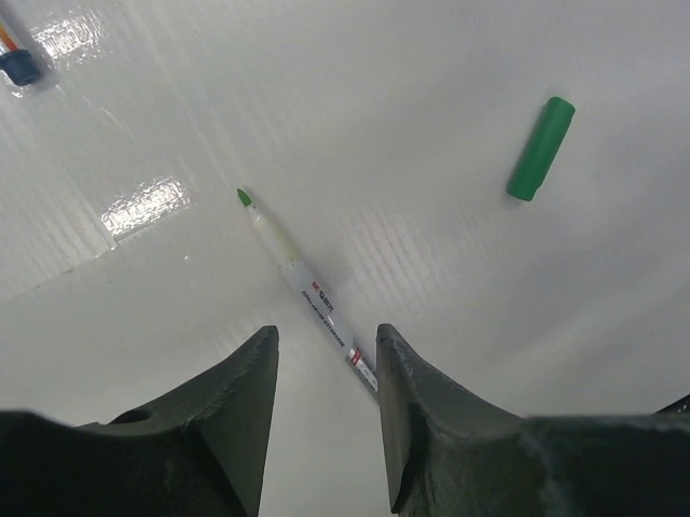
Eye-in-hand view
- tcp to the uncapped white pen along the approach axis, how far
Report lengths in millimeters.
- 30 mm
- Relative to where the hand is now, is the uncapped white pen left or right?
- left
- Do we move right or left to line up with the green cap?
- right
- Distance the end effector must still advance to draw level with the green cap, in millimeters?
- 69 mm
